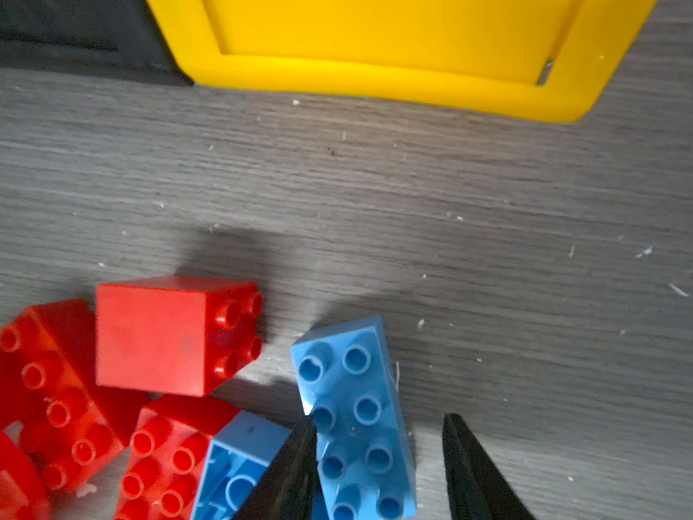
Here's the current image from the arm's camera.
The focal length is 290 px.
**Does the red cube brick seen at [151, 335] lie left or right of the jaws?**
Going by the photo, left.

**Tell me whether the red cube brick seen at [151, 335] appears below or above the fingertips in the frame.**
In the frame, the red cube brick seen at [151, 335] is above the fingertips.

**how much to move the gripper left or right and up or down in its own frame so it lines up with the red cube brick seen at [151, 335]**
Move 76 millimeters left and 27 millimeters up.

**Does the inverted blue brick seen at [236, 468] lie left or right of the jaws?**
Going by the photo, left.

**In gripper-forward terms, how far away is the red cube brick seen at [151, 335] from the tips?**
That'd be 10 millimeters.

